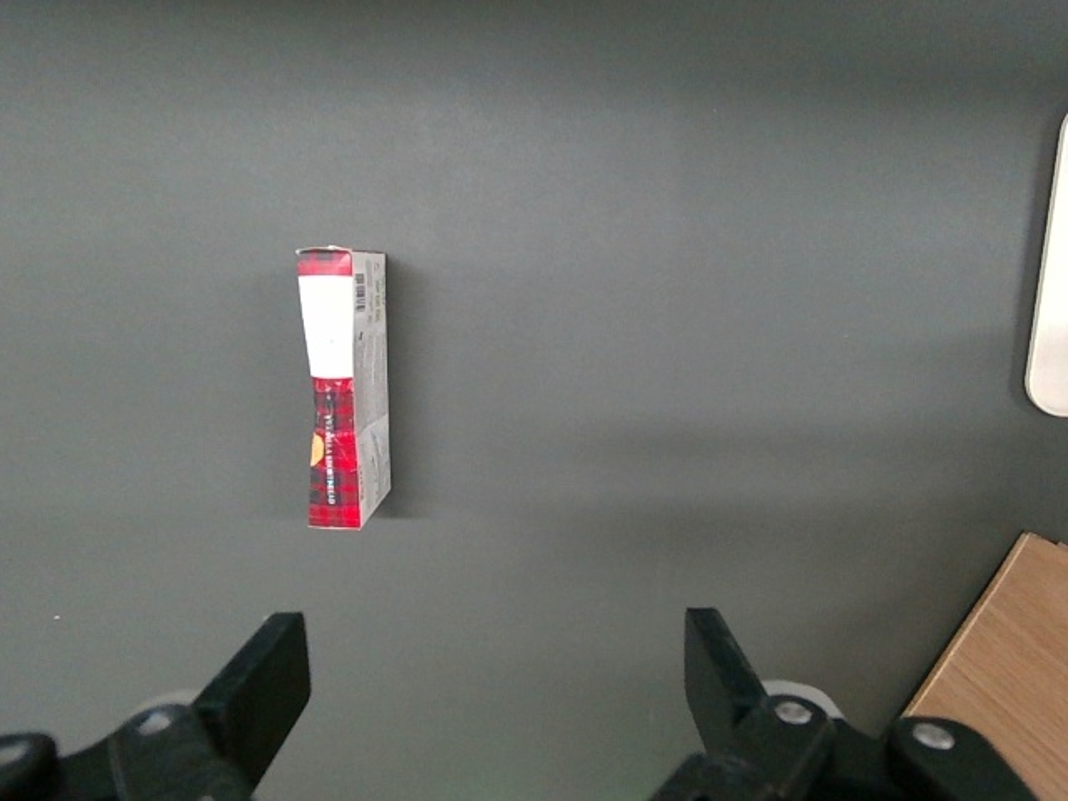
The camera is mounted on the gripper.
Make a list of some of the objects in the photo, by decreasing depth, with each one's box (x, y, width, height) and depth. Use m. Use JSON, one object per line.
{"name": "brown wooden box", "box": [904, 534, 164, 267], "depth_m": 0.548}
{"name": "red and white box", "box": [297, 245, 93, 284], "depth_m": 0.438}

